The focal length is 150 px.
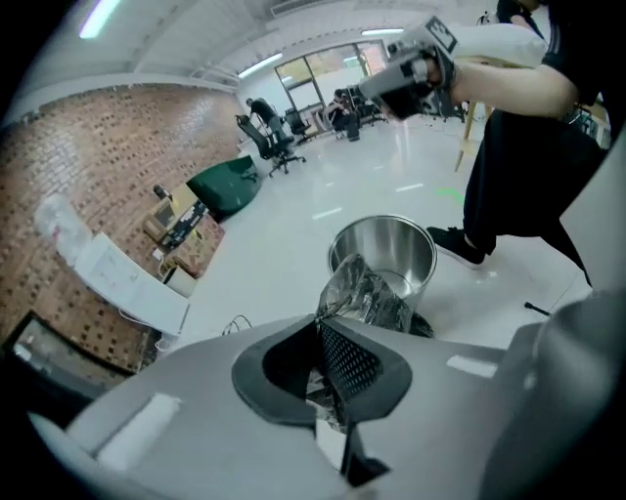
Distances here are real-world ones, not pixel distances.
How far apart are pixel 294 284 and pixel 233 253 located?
75.3 centimetres

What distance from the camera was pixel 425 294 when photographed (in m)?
0.458

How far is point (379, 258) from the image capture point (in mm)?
428

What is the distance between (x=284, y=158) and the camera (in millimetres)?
2206

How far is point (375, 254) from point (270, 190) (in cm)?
181.4

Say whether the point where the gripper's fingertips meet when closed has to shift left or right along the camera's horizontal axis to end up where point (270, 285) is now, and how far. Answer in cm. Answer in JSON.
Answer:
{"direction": "left", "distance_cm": 25.4}

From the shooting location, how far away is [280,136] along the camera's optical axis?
1.926 metres

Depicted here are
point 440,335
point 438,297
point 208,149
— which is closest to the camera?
point 440,335

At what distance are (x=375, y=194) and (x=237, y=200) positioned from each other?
165.1cm

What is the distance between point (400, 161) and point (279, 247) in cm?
134.2

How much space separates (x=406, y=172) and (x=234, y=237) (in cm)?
166.4

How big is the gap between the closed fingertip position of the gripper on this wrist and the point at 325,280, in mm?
574

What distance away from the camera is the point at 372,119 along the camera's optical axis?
9.245 feet

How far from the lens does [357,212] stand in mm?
909

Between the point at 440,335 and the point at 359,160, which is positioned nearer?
the point at 440,335

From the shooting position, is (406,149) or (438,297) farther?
(406,149)

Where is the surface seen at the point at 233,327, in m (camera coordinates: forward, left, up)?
(0.671, 0.437, -0.440)

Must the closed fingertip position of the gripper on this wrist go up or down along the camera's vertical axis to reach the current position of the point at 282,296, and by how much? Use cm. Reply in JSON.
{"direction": "down", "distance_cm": 19.9}

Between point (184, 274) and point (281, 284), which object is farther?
point (184, 274)

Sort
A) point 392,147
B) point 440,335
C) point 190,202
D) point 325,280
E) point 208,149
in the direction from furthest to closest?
point 208,149
point 392,147
point 190,202
point 325,280
point 440,335

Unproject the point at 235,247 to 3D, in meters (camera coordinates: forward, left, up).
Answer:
(1.217, 0.708, -0.017)

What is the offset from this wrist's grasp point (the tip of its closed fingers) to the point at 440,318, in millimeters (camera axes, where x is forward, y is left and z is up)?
(271, -416, -195)

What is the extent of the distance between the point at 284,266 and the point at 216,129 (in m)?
3.300

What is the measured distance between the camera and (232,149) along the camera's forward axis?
256.3 cm

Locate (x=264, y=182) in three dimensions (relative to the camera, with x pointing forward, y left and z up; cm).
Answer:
(233.1, 86.1, 108.4)

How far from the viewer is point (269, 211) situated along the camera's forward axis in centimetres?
142.5

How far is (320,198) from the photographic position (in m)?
1.203
